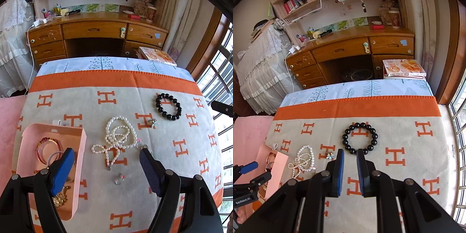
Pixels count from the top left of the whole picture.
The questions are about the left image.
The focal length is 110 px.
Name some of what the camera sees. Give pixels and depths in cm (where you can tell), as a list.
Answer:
- white pearl necklace (119, 137)
- blanket (124, 107): 27.6 cm
- pink box (49, 155): 19.3 cm

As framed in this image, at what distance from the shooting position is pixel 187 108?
0.311 meters

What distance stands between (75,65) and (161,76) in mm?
312

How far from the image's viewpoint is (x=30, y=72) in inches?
31.44

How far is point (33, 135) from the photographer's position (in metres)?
0.189

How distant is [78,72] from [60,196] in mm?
340

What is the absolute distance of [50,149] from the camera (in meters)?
0.200

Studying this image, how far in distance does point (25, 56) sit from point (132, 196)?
125.3cm

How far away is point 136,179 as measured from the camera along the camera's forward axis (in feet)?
0.655

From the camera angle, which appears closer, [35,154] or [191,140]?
[35,154]

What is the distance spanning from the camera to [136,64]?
0.379 meters

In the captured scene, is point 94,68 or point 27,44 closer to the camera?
point 94,68

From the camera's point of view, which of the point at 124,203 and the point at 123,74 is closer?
the point at 124,203

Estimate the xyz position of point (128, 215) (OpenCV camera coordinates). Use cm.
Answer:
(3.2, 20.1, 15.9)

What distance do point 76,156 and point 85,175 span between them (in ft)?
0.149

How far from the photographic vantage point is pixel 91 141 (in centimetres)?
22.5

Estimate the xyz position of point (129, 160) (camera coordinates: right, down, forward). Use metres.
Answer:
(0.028, 0.091, 0.217)

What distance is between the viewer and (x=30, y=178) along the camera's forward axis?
0.188ft
